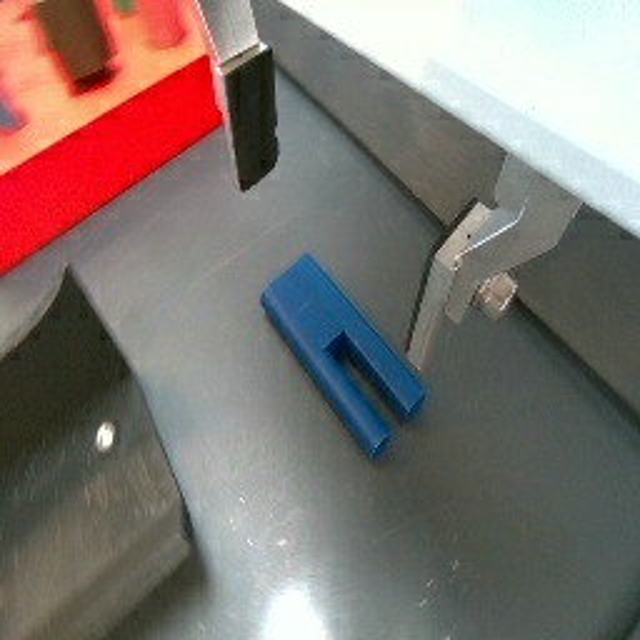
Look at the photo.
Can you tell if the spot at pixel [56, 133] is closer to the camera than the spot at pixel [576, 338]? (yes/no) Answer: no
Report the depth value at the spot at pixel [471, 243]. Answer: 9.7 cm
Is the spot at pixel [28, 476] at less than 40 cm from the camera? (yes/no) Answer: yes
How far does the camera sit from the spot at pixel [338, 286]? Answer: 25.6 cm
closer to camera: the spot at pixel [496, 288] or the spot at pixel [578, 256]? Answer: the spot at pixel [496, 288]
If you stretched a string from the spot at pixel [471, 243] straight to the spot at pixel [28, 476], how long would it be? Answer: 22.8 cm
